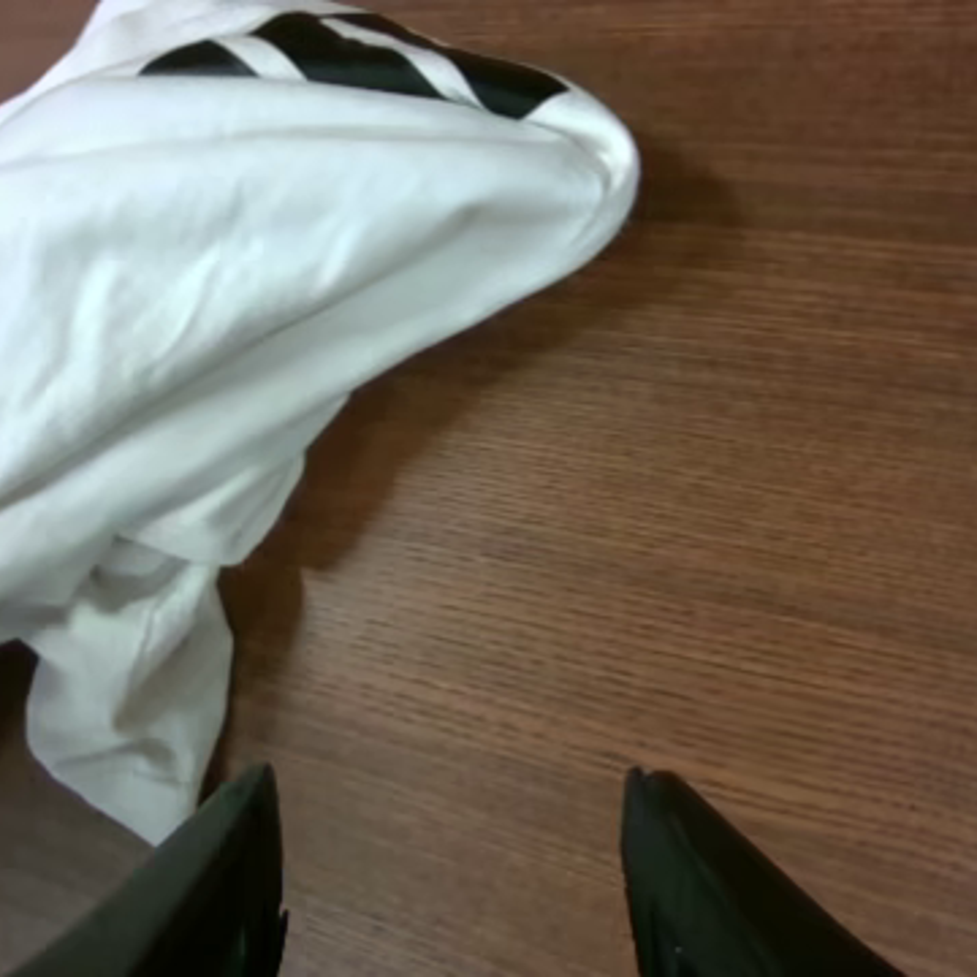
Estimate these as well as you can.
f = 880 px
Q: Determine whether the cloth seen at x=278, y=188 is within 10 centimeters of the end-effector fingertips.
A: No
